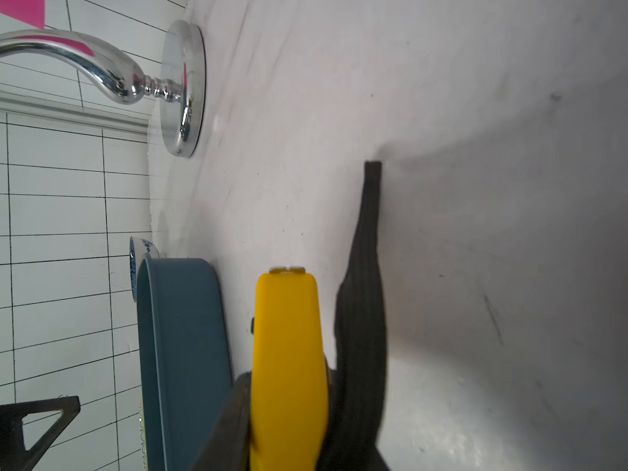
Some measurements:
- distance between the surface at (550, 402) and the surface at (504, 156): 65 mm
- the surface at (12, 433) camera distance: 191 mm
- the surface at (322, 434) camera depth: 63 mm
- which nearer the surface at (77, 441) or the surface at (592, 137): the surface at (592, 137)
- the surface at (550, 402) depth estimate: 77 mm
- the surface at (504, 156) distance from lens: 84 mm
- the surface at (307, 401) camera depth: 67 mm
